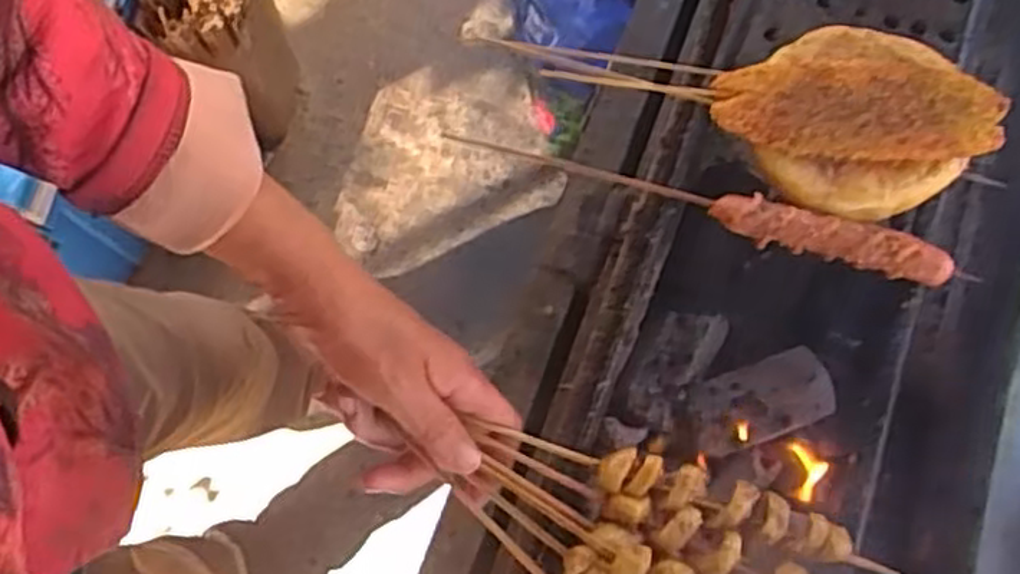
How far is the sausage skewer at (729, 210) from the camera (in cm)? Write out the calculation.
Edges: (450, 139), (954, 262)
Physical size ~ 27.4 cm
Size in pixels = sqrt((954 - 450)**2 + (262 - 139)**2) = 519 px
Focal length ~ 950 px
Distance = focal length * physical size / size in pixels = 950 * 27.4 / 519 = 50.2 cm
